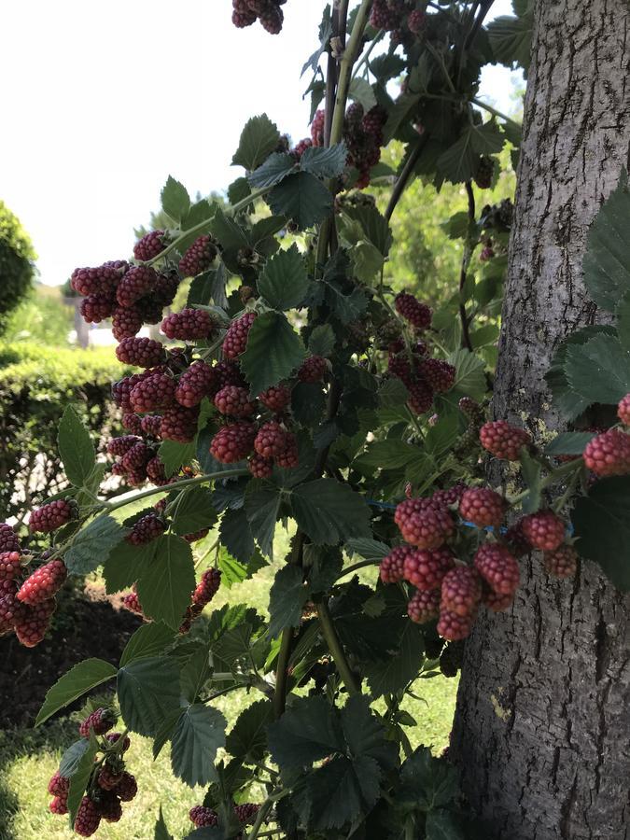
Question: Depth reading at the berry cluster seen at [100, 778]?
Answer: Approximately 56.8 centimeters.

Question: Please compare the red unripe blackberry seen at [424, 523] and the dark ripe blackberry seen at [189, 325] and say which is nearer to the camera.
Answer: Pretty sure it's the red unripe blackberry.

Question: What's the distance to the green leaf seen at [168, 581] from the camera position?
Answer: Somewhere near 56.0 centimeters.

